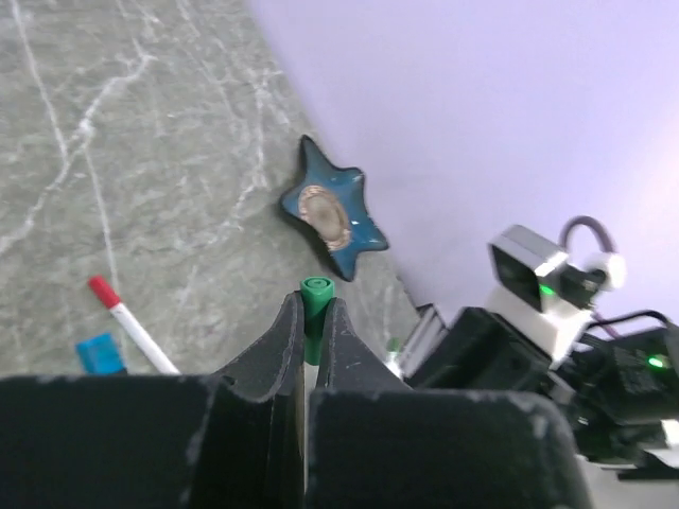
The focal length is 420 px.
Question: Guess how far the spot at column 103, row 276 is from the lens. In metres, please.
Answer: Somewhere near 0.362 metres.

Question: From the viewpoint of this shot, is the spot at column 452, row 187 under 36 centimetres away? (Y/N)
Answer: N

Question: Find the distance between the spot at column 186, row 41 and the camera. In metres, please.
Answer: Looks like 0.542 metres.

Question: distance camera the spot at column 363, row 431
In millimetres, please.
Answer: The camera is 32 millimetres from the spot at column 363, row 431.

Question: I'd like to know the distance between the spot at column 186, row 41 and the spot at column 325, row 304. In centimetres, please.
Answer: I'd say 54.2 centimetres.

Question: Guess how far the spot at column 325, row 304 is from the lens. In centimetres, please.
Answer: Depth: 13.4 centimetres.

